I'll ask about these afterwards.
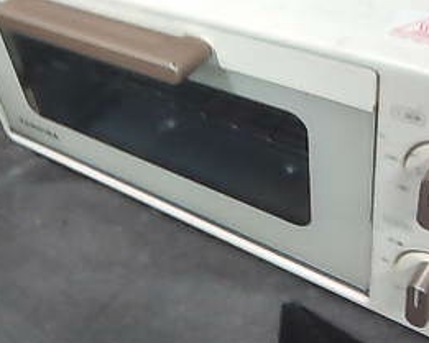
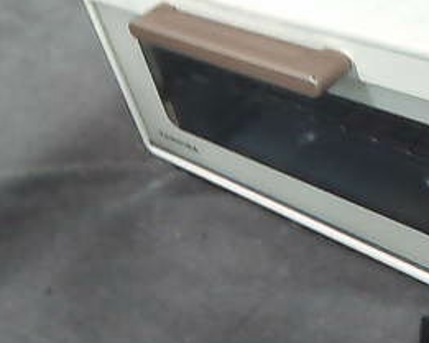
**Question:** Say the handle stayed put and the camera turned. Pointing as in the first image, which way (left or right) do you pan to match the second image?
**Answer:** Left

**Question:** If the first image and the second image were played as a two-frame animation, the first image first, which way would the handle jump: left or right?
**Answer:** Right

